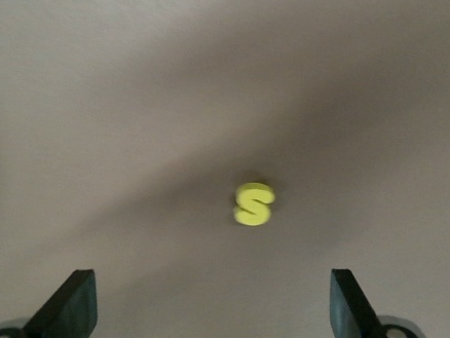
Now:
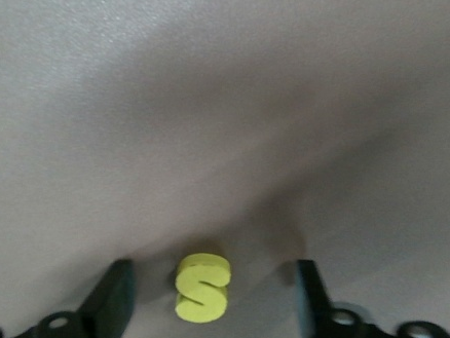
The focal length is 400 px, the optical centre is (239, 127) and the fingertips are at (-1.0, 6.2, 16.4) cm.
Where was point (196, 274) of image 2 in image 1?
[251, 195]
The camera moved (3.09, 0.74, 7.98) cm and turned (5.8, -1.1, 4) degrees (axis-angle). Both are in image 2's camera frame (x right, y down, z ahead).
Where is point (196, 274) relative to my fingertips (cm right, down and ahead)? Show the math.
In image 1: (251, 195)
Lens distortion: small
Without the rotation = (251, 195) rotated by (-5.8, 1.1, -4) degrees = (265, 236)
Shift in x = 265 − 196 = 69 px
Pixels from centre = 265 − 239 = 26 px
Depth = (focal length × move right − pixels from centre × move ahead) ÷ shift = (400 × 3.09 − 26 × 7.98) ÷ 69 = (1236 − 207.48) ÷ 69 = 1028.52 ÷ 69 = 14.9 cm
Right of the camera = (x − centre x) × depth ÷ focal length = (196 − 239) × 14.9 ÷ 400 = -1.6 cm
Down from the camera = (y − centre y) × depth ÷ focal length = (274 − 127) × 14.9 ÷ 400 = 5.5 cm
Offset = (right, down, depth) − fingertips = (-1.6, 5.5, 14.9) − (-1.0, 6.2, 16.4) = (-0.6, -0.7, -1.5) cm
If I closed now, would that point be between the fingertips? yes
